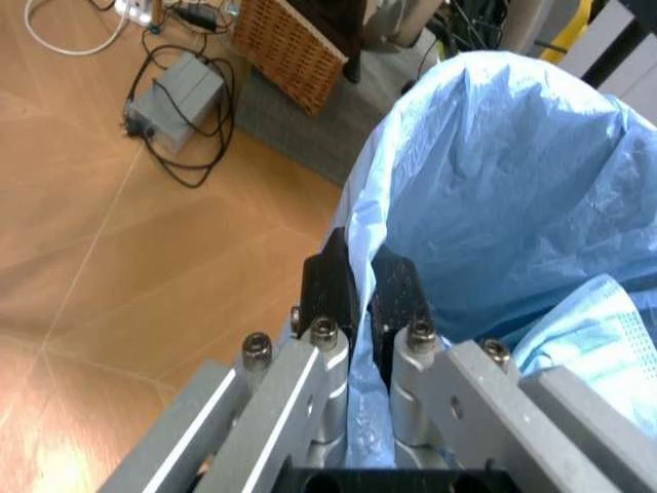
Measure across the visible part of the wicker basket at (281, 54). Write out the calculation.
Real span: about 17.8 cm
Edges: (264, 73), (310, 23)
Apparent span = sqrt((310 - 264)^2 + (73 - 23)^2) = 68 px
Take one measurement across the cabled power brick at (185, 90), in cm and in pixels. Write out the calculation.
Real span: about 24.7 cm
Edges: (148, 134), (206, 66)
Apparent span = sqrt((206 - 148)^2 + (134 - 66)^2) = 89 px
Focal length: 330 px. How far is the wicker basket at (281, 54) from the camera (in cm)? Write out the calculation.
Distance = focal length * real span / apparent span = 330 * 17.8 / 68 = 86.4 cm
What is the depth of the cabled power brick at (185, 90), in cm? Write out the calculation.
Distance = focal length * real span / apparent span = 330 * 24.7 / 89 = 91.6 cm
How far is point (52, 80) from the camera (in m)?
0.81
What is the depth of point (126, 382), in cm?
63.2
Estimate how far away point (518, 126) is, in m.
0.16
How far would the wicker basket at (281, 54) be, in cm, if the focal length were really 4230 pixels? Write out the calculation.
Distance = focal length * real span / apparent span = 4230 * 17.8 / 68 = 1107.3 cm
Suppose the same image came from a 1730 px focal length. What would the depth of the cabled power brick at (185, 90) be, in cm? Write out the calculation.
Distance = focal length * real span / apparent span = 1730 * 24.7 / 89 = 480.1 cm
